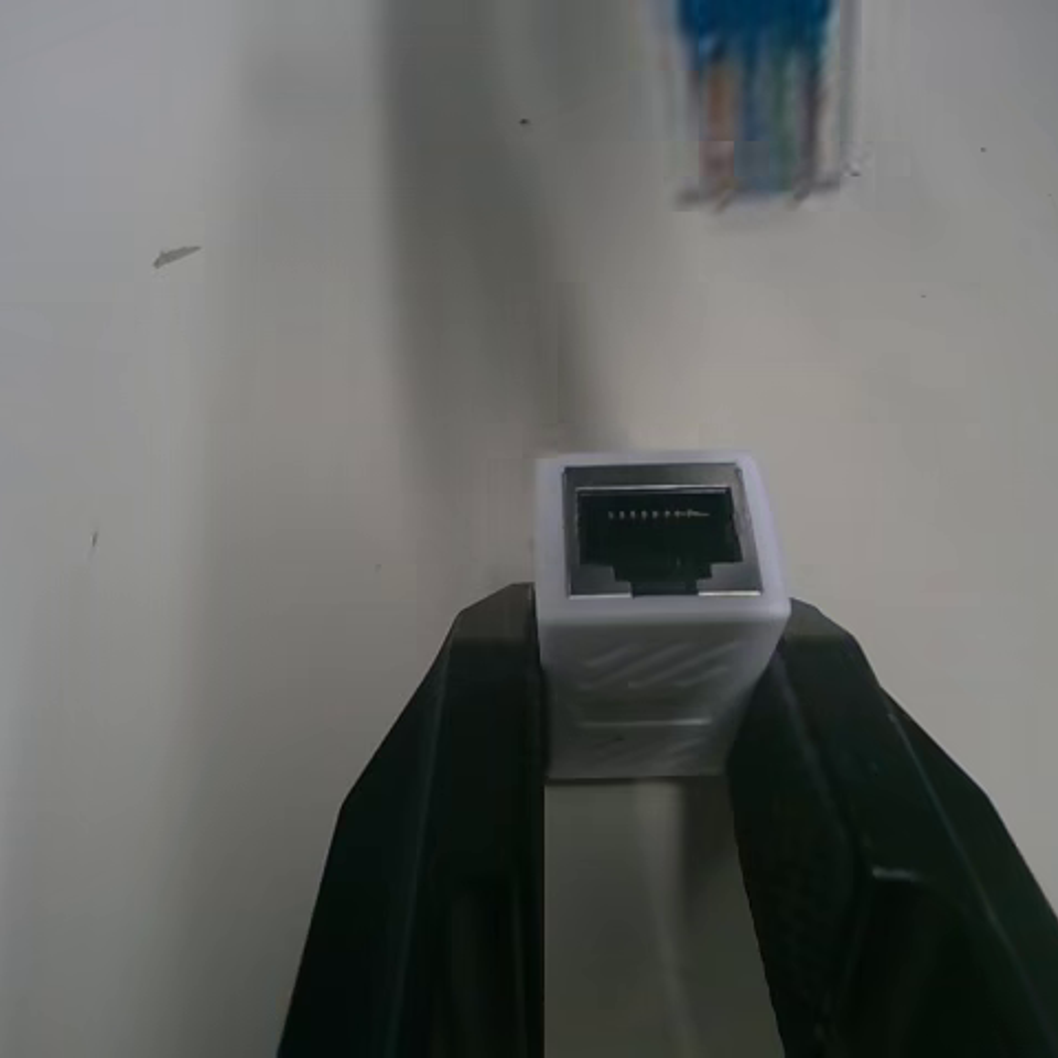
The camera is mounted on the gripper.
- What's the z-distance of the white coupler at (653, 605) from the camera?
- Close to 2.8 in.
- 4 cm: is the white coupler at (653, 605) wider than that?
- no
